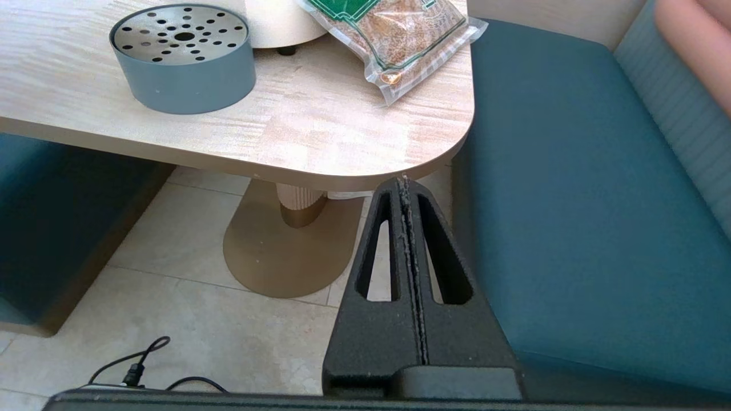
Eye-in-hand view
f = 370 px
[request] Camera-to-pixel column 267, row 345 range?
a: 0.923 m b: 1.649 m
[reply] a: 0.923 m
[request] In this picture, how far from the camera is pixel column 549, row 241?
a: 0.204 m b: 0.375 m c: 0.691 m
[reply] c: 0.691 m
[request] Taking depth into account, what's the distance between pixel column 267, row 345 and pixel column 507, row 315?
a: 0.604 m b: 1.031 m c: 1.761 m d: 3.007 m
[reply] a: 0.604 m
[request] Checking: how far is pixel column 625, row 249 from my camera right now?
a: 1.283 m b: 0.699 m c: 0.381 m
[reply] b: 0.699 m
